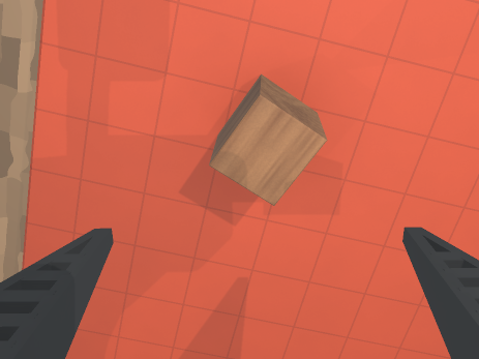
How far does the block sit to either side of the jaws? The left-right offset of the block with respect to the end effector is 0.4 cm to the right.
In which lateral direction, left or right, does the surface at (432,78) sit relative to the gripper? Relative to my fingers, the surface at (432,78) is on my right.
